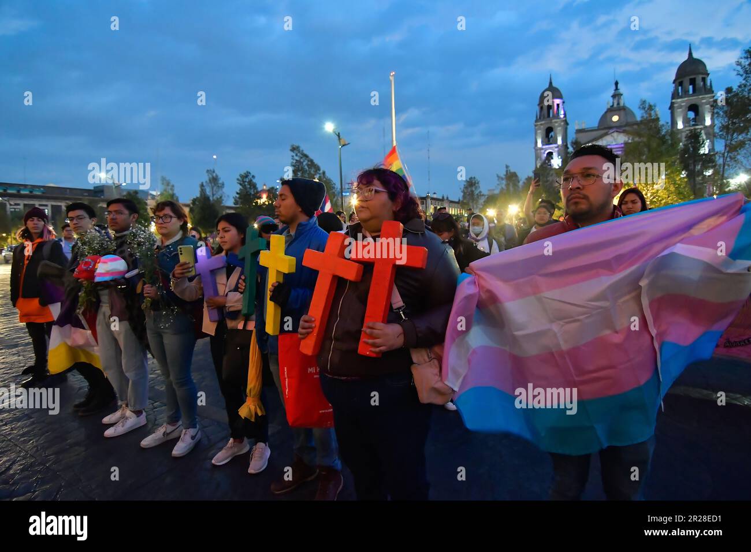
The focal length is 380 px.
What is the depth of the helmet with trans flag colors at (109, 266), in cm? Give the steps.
Edges: (95, 270), (128, 270)
Actual size ≈ 30.4 cm
Size in the image = 128 - 95 = 33 px
Distance from the camera = focal length * actual size / size in the image = 380 * 30.4 / 33 = 350.1 cm
